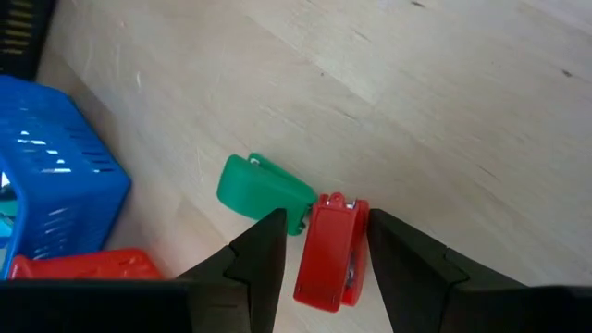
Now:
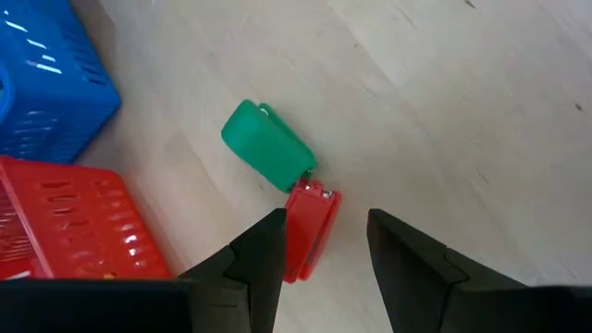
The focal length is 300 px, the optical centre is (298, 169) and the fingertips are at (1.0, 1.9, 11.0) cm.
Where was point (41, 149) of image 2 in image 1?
[68, 243]
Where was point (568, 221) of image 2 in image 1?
out of view
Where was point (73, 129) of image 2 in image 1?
[93, 219]
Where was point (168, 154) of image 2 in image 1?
[180, 220]
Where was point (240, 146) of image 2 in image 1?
[237, 203]
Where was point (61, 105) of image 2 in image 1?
[75, 200]
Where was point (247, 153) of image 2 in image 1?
[246, 207]
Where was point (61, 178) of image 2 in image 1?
[90, 267]
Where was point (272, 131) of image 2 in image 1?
[265, 179]
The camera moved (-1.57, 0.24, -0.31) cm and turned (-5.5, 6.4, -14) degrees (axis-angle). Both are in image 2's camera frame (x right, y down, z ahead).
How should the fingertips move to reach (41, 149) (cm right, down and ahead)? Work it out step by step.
Match in image 1: (68, 243)
Lens distortion: small
With the camera's turn undone = (68, 243) rotated by (5.5, -6.4, 14) degrees = (4, 152)
Disparity in x = 4 - 41 = -37 px
Pixels from centre = 4 - 298 = -294 px
Depth = (focal length * move right - pixels from centre * move ahead) / disparity = (300 * (-1.57) - (-294) * (-0.31)) / (-37) = (-471 - 91.14) / (-37) = -562.14 / (-37) = 15.2 cm
Right of the camera ≈ -13.2 cm
Down from the camera ≈ -1.0 cm
Offset = (right, down, depth) - fingertips = (-13.2, -1.0, 15.2) - (1.0, 1.9, 11.0) = (-14.2, -2.9, 4.2) cm
Would closing now pinch that exact spot? no
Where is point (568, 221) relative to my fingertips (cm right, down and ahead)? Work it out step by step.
Match in image 1: out of view, so can't triangulate
Estimated depth ≈ 9.5 cm
Right of the camera = (x - centre x) * depth / focal length = (568 - 298) * 9.5 / 300 = 8.6 cm
Down from the camera = (y - centre y) * depth / focal length = (221 - 169) * 9.5 / 300 = 1.6 cm
Offset = (right, down, depth) - fingertips = (8.6, 1.6, 9.5) - (1.0, 1.9, 11.0) = (7.6, -0.3, -1.5) cm
Would closing now pinch that exact spot? no
